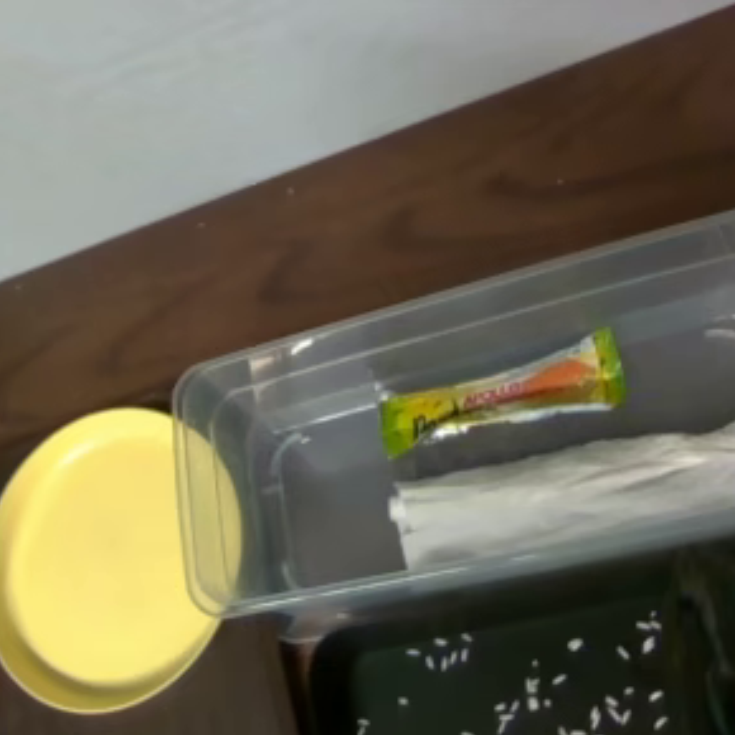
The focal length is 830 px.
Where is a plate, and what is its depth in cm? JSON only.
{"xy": [100, 632], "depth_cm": 51.4}
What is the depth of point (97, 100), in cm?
53.0
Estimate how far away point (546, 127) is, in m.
0.546
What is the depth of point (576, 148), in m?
0.531
